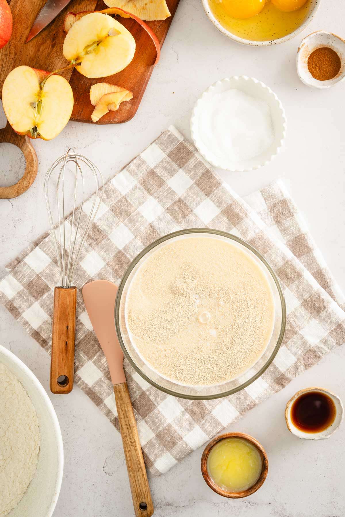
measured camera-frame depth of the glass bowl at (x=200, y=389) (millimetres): 540
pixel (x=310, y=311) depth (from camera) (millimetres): 591
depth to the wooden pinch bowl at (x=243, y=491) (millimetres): 572
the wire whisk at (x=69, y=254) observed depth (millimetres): 604
